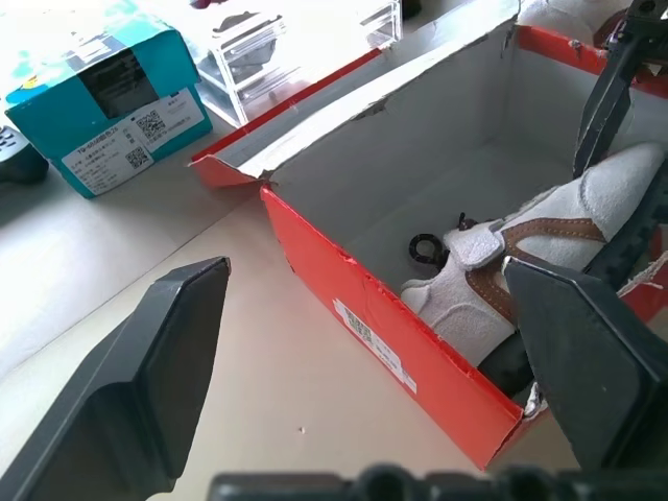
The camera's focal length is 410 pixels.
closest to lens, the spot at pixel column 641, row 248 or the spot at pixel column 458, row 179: the spot at pixel column 641, row 248
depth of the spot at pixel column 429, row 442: 8.1 inches
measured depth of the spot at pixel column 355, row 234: 11.1 inches
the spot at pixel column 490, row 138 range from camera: 12.5 inches
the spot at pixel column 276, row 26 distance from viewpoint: 13.1 inches
